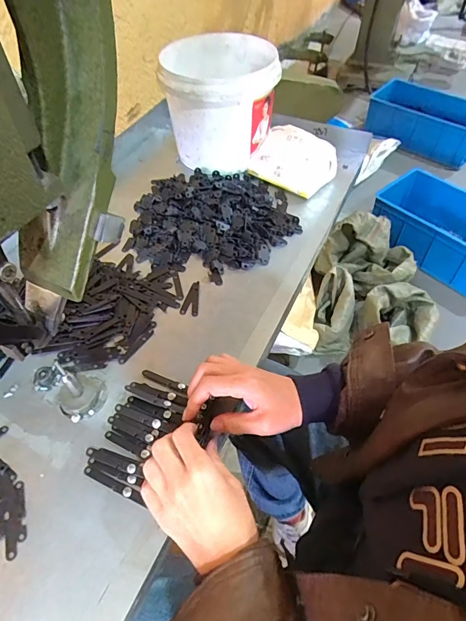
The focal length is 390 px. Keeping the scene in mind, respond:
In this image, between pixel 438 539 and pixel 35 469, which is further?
pixel 35 469

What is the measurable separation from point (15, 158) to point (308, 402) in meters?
0.305

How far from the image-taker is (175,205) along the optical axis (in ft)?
1.983

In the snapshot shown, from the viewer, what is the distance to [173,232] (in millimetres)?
568

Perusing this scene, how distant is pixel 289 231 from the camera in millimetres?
580

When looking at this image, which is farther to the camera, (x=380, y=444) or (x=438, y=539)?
(x=380, y=444)

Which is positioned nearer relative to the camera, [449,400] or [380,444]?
[449,400]

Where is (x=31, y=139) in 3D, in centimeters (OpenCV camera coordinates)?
(-11.3, -9.6, 22.2)

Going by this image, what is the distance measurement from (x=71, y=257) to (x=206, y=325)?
8.58 inches

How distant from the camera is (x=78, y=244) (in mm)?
284

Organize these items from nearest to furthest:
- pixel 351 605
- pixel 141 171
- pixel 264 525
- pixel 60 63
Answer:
pixel 351 605, pixel 60 63, pixel 141 171, pixel 264 525

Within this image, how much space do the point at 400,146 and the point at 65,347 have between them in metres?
2.130

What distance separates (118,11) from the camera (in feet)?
5.253

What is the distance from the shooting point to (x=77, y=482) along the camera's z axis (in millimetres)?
366

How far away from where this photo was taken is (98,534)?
1.120 ft

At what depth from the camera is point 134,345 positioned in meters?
0.460

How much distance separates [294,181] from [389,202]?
115.5 centimetres

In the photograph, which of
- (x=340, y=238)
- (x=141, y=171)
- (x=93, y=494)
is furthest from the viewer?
(x=340, y=238)

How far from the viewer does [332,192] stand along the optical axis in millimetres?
641

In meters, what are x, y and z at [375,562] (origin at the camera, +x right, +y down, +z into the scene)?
(0.090, 0.159, 0.248)

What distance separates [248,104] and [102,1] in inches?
15.41

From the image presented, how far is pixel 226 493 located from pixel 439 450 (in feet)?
0.520

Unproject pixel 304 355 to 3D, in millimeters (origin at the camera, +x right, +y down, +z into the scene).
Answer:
(241, 154, 1342)
